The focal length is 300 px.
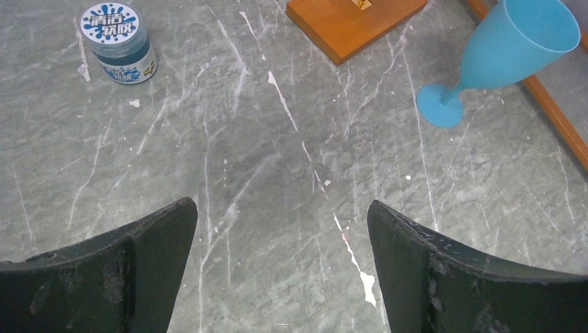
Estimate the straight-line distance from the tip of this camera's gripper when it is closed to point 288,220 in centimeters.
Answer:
20.7

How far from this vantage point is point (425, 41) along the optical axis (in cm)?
48.5

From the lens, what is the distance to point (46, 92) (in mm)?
356

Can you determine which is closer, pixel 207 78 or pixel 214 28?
pixel 207 78

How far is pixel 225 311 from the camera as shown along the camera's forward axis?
1.016 feet

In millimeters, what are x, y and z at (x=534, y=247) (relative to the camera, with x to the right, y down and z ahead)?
(320, 105, 392)

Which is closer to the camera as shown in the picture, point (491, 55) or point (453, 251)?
point (453, 251)

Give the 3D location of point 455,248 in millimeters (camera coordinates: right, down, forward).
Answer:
(47, 23, 87)

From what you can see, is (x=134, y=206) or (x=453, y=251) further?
(x=134, y=206)

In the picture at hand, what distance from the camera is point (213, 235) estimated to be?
333 millimetres

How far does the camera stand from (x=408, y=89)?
1.465 feet

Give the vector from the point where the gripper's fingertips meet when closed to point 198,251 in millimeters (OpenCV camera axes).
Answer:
(-97, 73, 176)

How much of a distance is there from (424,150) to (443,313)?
37.4cm

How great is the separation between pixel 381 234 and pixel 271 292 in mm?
233

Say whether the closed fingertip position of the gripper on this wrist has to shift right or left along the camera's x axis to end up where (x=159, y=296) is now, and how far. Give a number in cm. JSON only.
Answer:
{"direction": "left", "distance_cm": 4.3}

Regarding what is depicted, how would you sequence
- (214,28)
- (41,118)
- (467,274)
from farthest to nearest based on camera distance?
(214,28)
(41,118)
(467,274)

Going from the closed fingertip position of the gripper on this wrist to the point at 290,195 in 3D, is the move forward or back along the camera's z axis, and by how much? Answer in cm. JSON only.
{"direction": "forward", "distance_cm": 21.3}

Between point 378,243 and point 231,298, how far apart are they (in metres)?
0.237

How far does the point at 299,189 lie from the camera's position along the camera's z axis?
1.205ft

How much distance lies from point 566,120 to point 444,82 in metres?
0.189

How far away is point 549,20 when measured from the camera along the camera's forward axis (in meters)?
0.315

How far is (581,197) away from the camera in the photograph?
0.432 metres

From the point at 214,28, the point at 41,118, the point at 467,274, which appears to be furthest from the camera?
the point at 214,28

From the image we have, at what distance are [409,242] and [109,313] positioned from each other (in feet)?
0.293

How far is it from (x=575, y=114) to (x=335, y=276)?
1.592ft

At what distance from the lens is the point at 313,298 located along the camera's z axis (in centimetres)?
32.8

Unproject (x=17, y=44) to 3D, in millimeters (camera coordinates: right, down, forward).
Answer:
(-344, -155, 371)
